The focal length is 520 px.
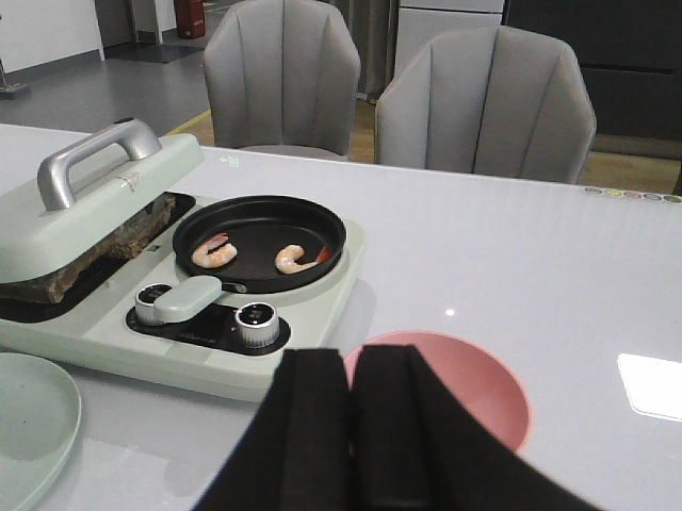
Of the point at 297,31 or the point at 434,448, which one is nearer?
the point at 434,448

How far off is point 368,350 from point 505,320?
0.454 metres

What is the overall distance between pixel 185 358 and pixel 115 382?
0.099 metres

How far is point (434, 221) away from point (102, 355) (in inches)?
17.66

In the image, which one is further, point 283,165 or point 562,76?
point 562,76

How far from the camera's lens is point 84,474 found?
1.191 feet

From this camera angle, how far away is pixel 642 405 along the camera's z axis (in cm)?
43.5

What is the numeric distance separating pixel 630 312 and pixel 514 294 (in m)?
0.114

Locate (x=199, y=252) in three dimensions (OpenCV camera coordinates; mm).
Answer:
(-132, 9, 503)

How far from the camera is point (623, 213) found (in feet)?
2.444

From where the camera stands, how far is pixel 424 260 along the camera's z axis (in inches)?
24.49

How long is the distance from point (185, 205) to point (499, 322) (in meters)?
0.360

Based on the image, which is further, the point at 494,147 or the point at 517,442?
the point at 494,147

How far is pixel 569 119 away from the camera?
3.666ft

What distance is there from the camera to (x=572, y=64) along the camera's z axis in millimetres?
1144

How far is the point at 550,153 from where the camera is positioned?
3.802ft

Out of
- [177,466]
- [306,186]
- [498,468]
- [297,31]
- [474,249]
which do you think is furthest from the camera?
[297,31]

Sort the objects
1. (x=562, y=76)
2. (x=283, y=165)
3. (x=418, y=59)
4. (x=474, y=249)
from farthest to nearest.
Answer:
(x=418, y=59) → (x=562, y=76) → (x=283, y=165) → (x=474, y=249)

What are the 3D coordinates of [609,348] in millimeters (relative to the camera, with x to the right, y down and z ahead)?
(254, 99, 496)

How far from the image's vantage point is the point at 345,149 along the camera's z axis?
5.690ft

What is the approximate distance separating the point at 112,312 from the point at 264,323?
13.3cm

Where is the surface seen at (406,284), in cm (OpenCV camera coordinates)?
(7.5, 4.6, 57.5)

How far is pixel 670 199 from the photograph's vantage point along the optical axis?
0.787 m
